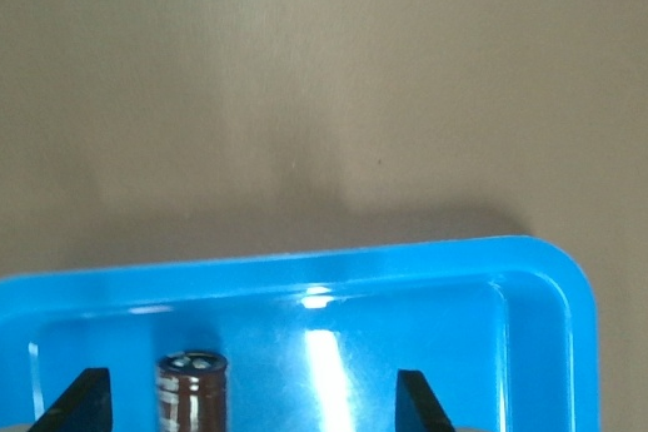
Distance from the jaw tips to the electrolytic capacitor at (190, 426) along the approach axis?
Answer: 2.4 centimetres.
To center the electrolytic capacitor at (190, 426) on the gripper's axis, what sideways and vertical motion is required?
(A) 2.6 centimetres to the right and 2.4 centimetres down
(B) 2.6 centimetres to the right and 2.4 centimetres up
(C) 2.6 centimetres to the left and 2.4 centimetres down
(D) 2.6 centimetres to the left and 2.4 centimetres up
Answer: (C)
